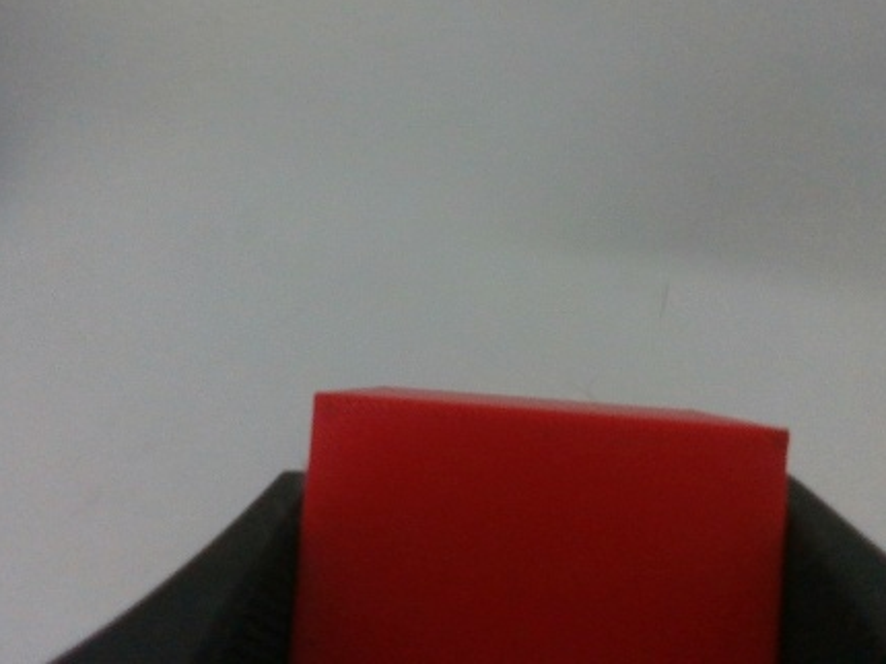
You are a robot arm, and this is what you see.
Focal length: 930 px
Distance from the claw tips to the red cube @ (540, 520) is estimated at 0.02 m.
